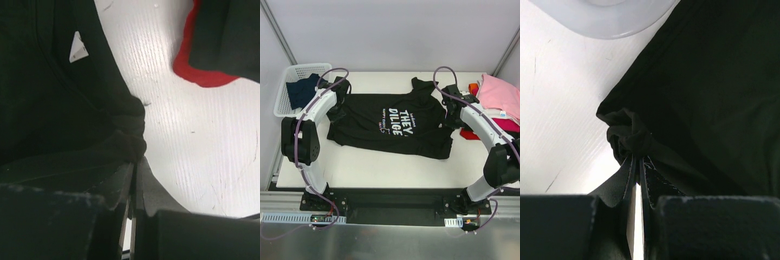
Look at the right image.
The distance from the camera to the spot at (643, 83) exceeds that to the spot at (635, 174) by 10.4 cm.
The spot at (768, 112) sits 20.1 cm from the camera.
The distance from the camera to the spot at (733, 35) is 17.9 cm.
From the camera's viewpoint, the farther of the spot at (549, 164) and the spot at (712, 64) is the spot at (549, 164).
Straight-line distance, the spot at (712, 64) to the spot at (635, 174): 13.3 cm.
